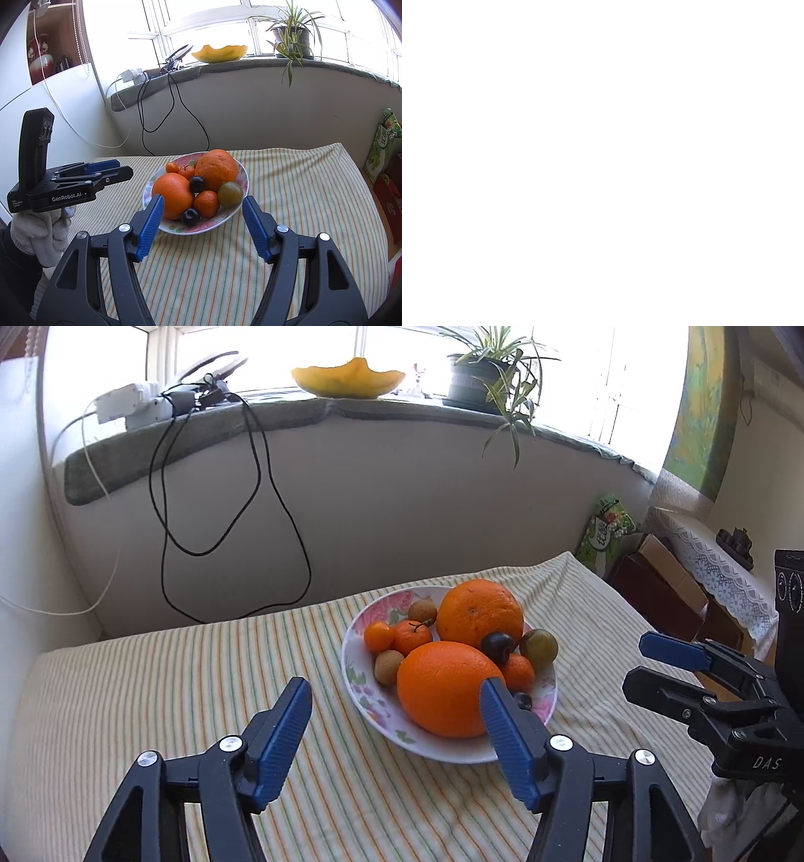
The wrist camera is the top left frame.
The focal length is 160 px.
What depth does the camera see the green-brown plum at (230, 193) at? Tell me briefly.
Approximately 7 in.
The small mandarin at (206, 203) and the dark plum at (190, 217): distance? Tell me briefly.
Roughly 1 in.
What's the 3D distance the flowered plate at (241, 172) to the striped cloth at (301, 201)? Tell me briefly.
Close to 4 in.
